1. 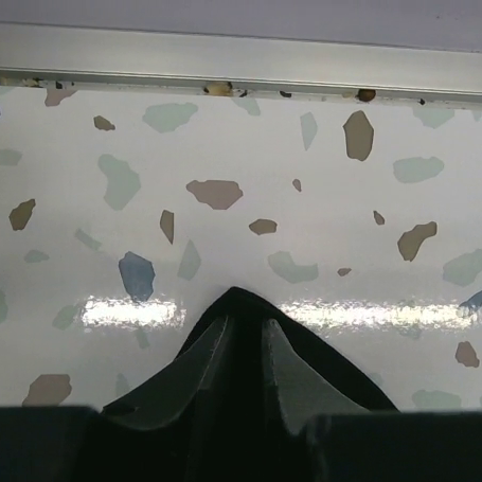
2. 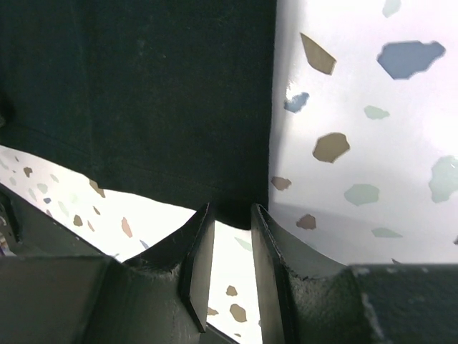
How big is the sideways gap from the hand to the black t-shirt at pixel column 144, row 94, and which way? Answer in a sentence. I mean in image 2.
The sideways correction needed to align the end effector with the black t-shirt at pixel column 144, row 94 is 5 cm to the left.
